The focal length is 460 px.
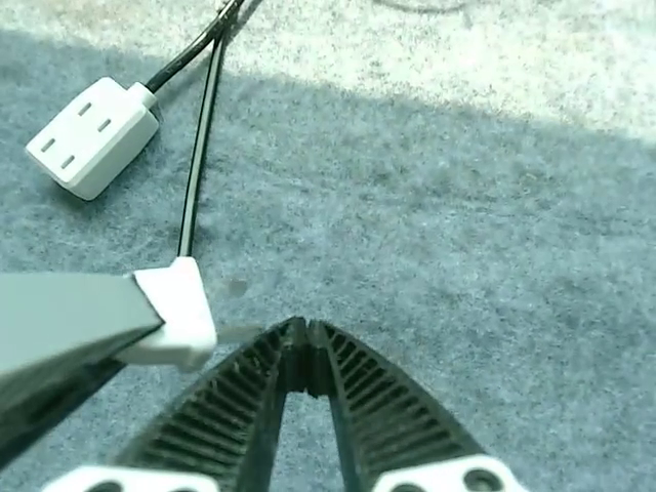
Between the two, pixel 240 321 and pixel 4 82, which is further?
pixel 4 82

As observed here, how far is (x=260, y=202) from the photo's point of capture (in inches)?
8.28

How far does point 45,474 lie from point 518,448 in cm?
19.1

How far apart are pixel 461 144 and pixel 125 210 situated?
157 mm

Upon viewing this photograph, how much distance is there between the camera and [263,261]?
204 millimetres

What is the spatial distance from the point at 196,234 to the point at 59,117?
0.250 feet

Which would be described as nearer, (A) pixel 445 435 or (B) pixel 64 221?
(A) pixel 445 435

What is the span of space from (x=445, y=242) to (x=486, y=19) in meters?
0.116

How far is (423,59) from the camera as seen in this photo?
0.739 ft

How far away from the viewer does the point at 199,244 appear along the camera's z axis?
0.676 feet

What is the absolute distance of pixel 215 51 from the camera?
0.226m

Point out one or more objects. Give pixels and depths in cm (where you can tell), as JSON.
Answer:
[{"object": "outlet socket", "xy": [92, 132], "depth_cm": 19.8}, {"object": "prong", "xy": [243, 331]}]

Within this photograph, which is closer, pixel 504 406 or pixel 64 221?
pixel 504 406

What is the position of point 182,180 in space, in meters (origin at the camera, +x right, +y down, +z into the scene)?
(-0.072, -0.030, 0.214)

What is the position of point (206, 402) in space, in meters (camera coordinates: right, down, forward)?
(-0.027, 0.031, 0.093)

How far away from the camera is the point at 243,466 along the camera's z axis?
0.260 ft

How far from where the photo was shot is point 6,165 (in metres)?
0.218

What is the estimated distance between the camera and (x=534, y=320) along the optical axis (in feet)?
0.639
